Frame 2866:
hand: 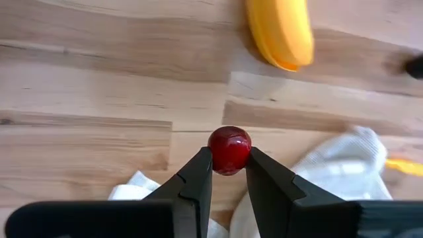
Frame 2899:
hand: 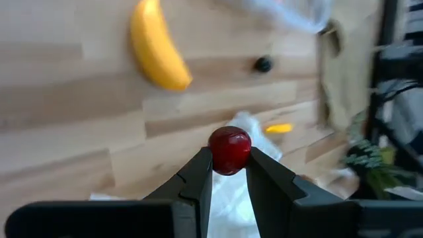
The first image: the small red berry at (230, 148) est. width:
1.8 centimetres.
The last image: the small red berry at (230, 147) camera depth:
9.6 centimetres.
